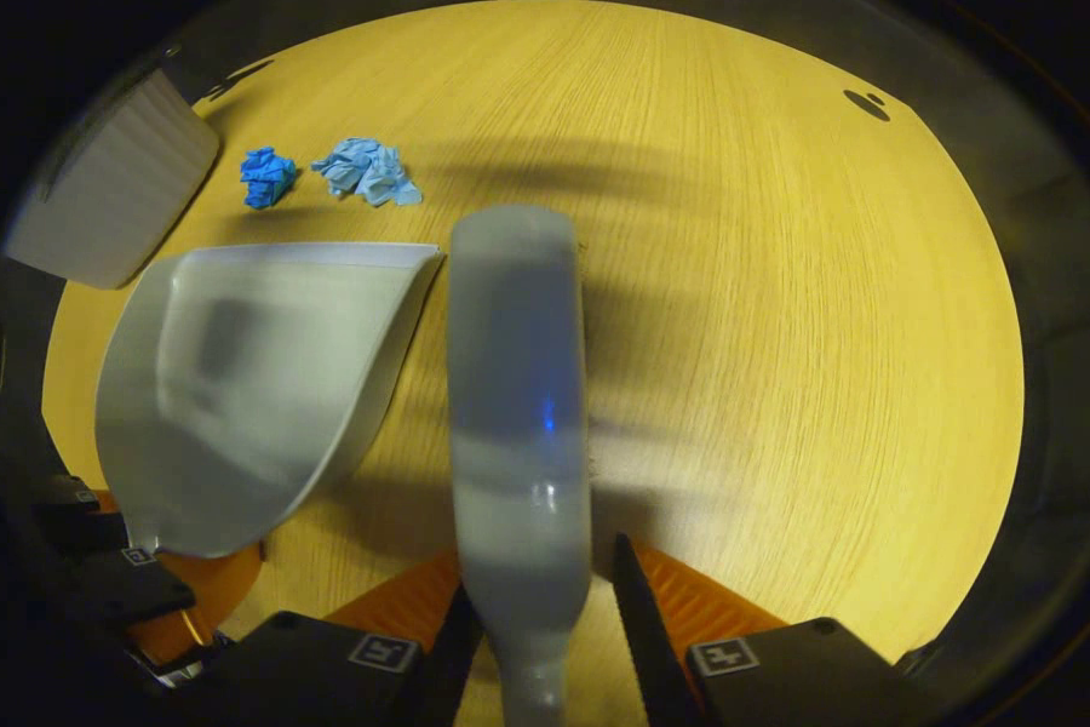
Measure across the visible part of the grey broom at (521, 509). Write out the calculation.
Physical size ≈ 3.6 cm
Edges: (454, 512), (590, 506)
Apparent size = √((590 − 454)² + (512 − 506)²) = 136 px
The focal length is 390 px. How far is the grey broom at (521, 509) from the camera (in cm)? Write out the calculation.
Distance from the camera = focal length × physical size / apparent size = 390 × 3.6 / 136 = 10.3 cm
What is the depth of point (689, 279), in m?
0.14
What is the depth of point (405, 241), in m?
0.15
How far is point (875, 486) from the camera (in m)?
0.12
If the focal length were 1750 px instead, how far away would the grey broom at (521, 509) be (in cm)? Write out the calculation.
Distance from the camera = focal length × physical size / apparent size = 1750 × 3.6 / 136 = 46.3 cm
